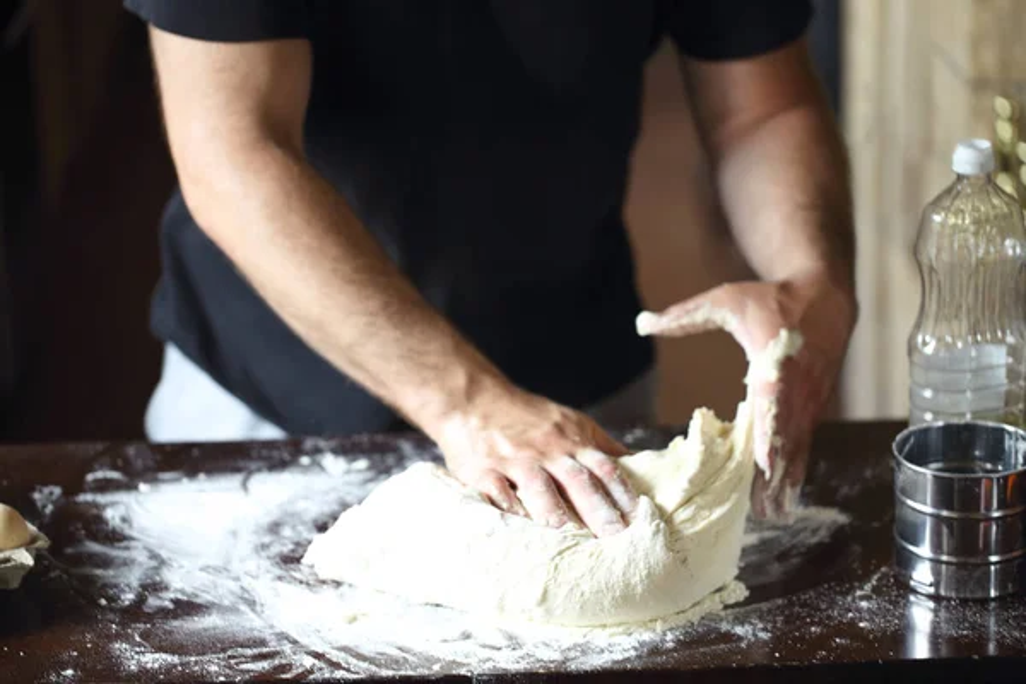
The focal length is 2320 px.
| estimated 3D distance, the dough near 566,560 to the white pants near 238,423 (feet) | 1.8 |
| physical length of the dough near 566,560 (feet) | 1.0 |
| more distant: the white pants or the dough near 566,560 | white pants |
